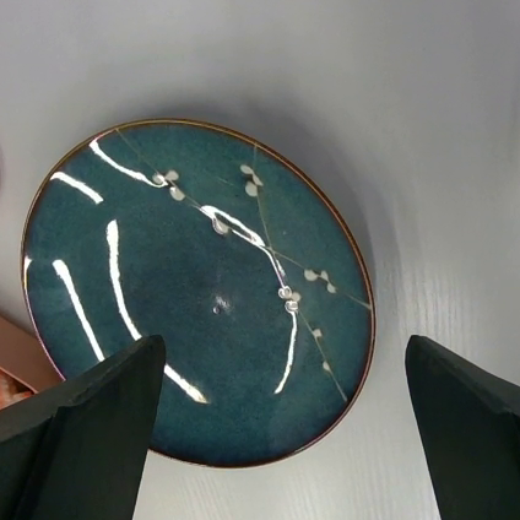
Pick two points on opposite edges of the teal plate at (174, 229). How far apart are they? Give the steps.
True span ≈ 20.9 cm
Opposite edges: (52, 169), (347, 408)
Apparent span = √((347 - 52)² + (408 - 169)²) = 380 px
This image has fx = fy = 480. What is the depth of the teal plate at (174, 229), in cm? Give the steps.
Depth = focal length · true span / apparent span = 480 · 20.9 / 380 = 26.4 cm
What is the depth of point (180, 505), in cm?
37.3
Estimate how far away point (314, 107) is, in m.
0.245
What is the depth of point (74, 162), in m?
0.257
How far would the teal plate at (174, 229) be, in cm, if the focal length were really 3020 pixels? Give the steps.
Depth = focal length · true span / apparent span = 3020 · 20.9 / 380 = 166.1 cm
